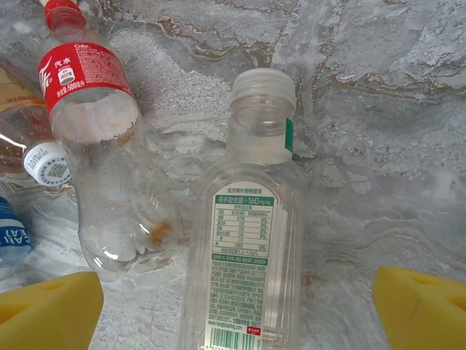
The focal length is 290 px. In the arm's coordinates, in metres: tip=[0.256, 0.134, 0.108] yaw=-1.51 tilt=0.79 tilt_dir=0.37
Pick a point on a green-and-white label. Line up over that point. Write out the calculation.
Green-and-white label: pixel (245, 204)
Going straight down, the gripper lands at: (261, 278)
Gap right in the picture ≈ -0.006 m
Gap up in the picture ≈ 0.033 m
Picture right, in the arm's axes = (cos(yaw), sin(yaw)) = (cos(-1.51), sin(-1.51)) = (0.061, -0.998)
Picture up, in the arm's axes = (-sin(yaw), cos(yaw)) = (0.998, 0.061)
Move = gap right × picture right + gap up × picture up = -0.006 × (0.061, -0.998) + 0.033 × (0.998, 0.061) = (0.033, 0.008) m
Target = tip + move = (0.256, 0.134) + (0.033, 0.008) = (0.289, 0.142) m
Length of the move = √(0.033² + 0.008²) = 0.034 m
Already lined up (within 0.02 m)? 0.034 ≥ 0.02, so no
